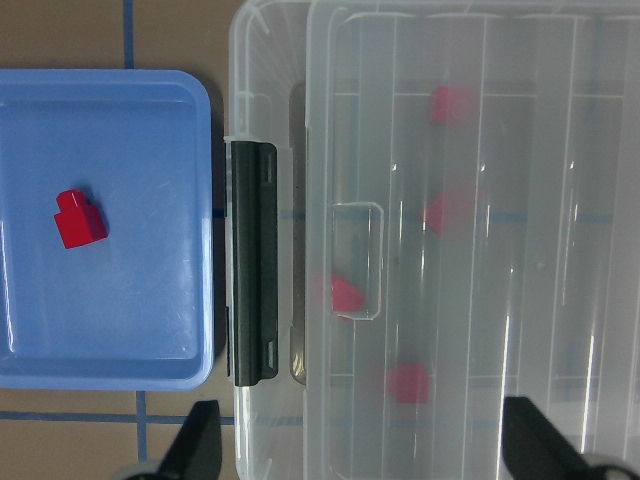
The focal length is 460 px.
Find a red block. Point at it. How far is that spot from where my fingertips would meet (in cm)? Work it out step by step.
Where the fingertips would meet: pixel (358, 408), depth ~ 16.0 cm
Red block: pixel (81, 227), depth ~ 47.6 cm
Forward = object depth - fingertip depth = 47.6 - 16.0 = 31.6 cm
Right of the fingertips ~ -26.0 cm
Down from the fingertips ~ -7.2 cm
Total distance = sqrt(forward**2 + right**2 + down**2) = sqrt(31.6**2 + (-26.0)**2 + (-7.2)**2) = 41.5 cm
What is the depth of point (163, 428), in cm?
53.5
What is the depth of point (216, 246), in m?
0.496
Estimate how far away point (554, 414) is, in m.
0.345
